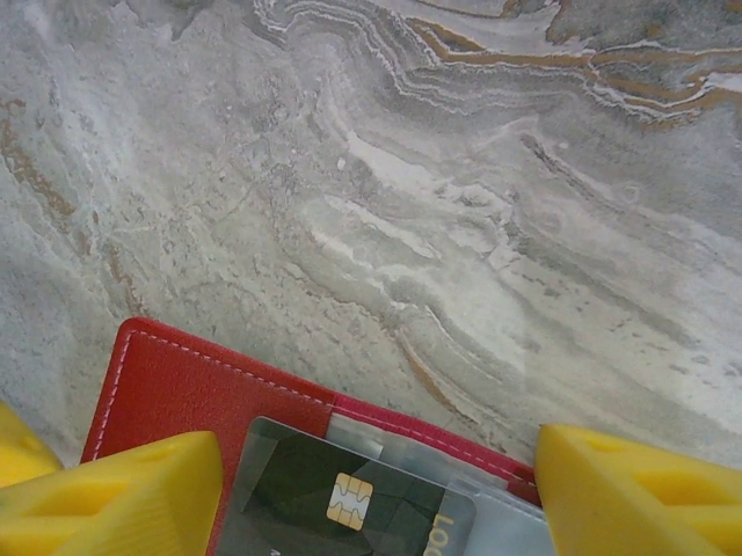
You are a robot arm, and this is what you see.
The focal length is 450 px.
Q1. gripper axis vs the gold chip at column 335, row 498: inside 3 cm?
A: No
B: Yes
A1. B

